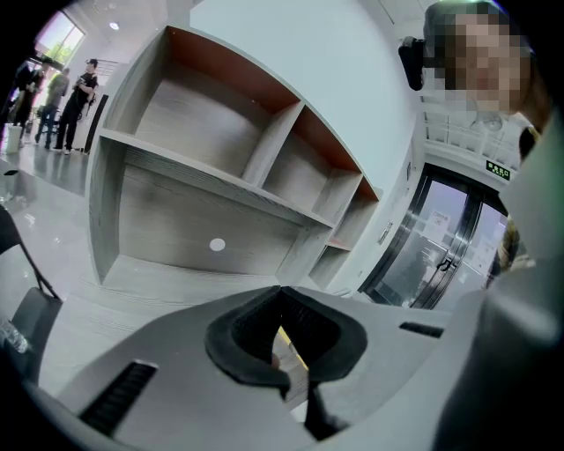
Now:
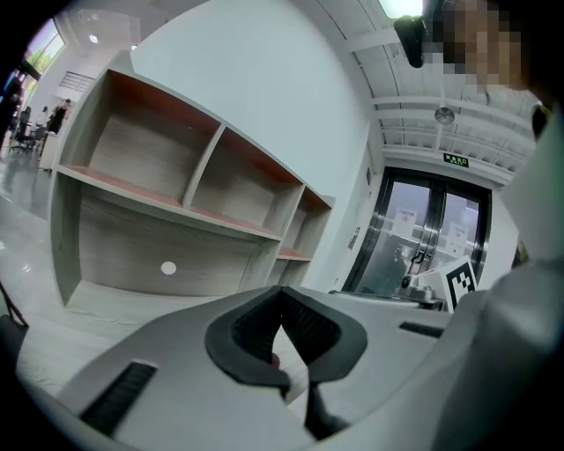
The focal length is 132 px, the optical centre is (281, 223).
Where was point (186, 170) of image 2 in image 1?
[247, 146]
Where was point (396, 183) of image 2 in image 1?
[434, 182]
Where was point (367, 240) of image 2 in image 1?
[397, 239]
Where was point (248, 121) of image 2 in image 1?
[310, 102]
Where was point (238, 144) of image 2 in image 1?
[307, 125]
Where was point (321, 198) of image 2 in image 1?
[373, 190]
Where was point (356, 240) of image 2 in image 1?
[386, 236]
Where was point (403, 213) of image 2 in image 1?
[437, 215]
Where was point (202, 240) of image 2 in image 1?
[254, 220]
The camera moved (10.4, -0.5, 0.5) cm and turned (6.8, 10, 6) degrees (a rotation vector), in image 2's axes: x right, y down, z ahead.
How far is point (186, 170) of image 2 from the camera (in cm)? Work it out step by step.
Match in image 1: (247, 146)
Lens distortion: too large to triangulate
Estimated depth ≈ 31.9 cm
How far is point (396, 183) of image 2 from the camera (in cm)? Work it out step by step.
Match in image 1: (434, 182)
Lens distortion: too large to triangulate
Estimated depth ≈ 175.2 cm
